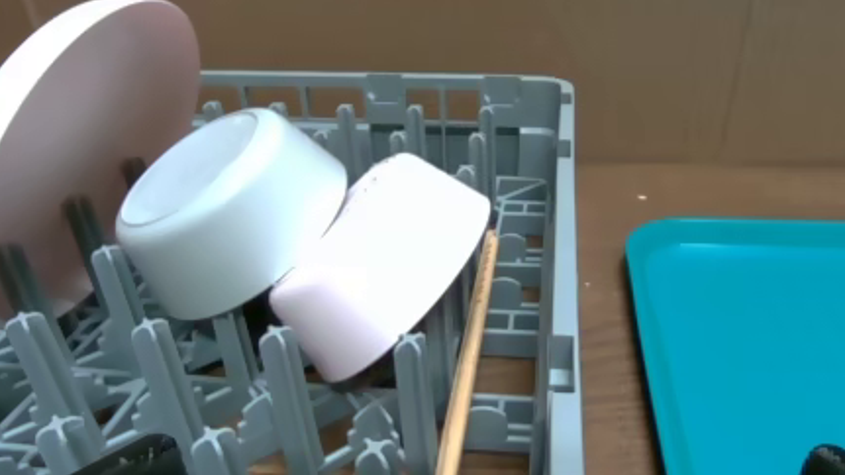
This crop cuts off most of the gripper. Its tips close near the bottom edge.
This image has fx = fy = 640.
the dish rack @ (2, 403) left-right relation to gripper = left
tool tip to the dish rack @ (2, 403) along axis (cm) = 17.8
